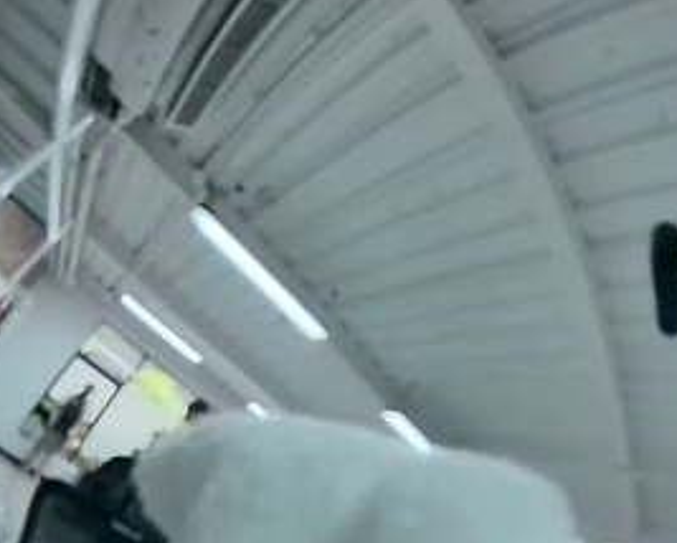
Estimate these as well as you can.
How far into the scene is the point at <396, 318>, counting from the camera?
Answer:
109.8 inches
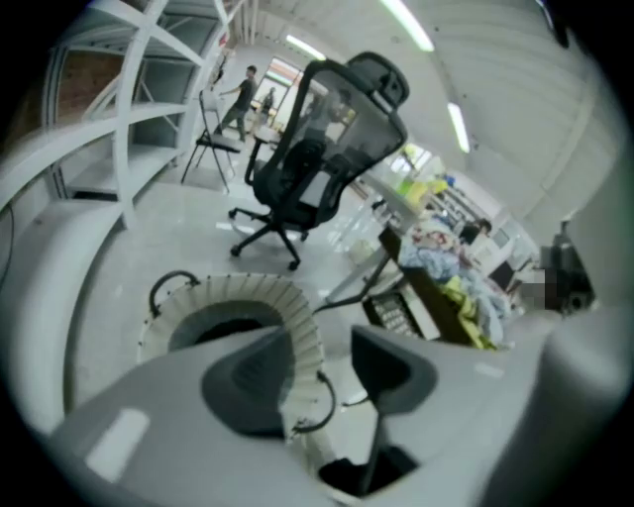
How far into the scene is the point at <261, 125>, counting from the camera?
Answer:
127.8 inches
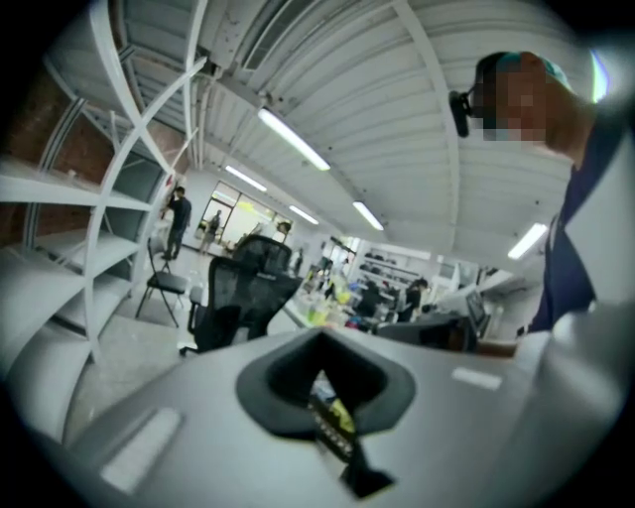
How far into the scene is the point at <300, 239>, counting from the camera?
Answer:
163.5 inches
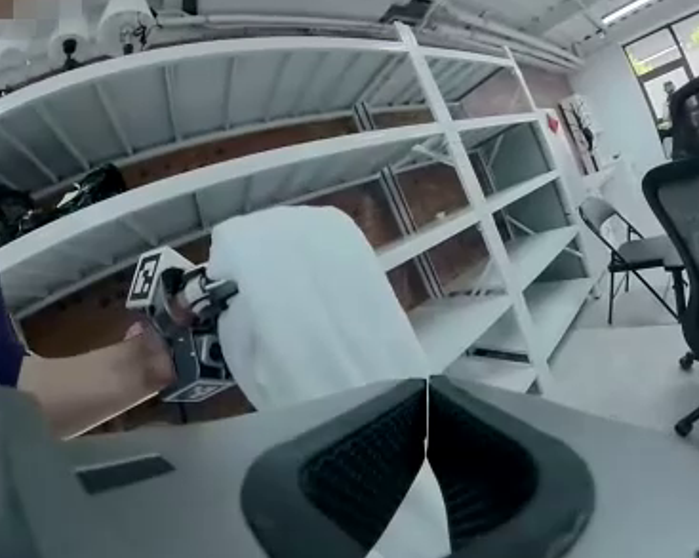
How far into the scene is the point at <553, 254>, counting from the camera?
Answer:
52.9 inches
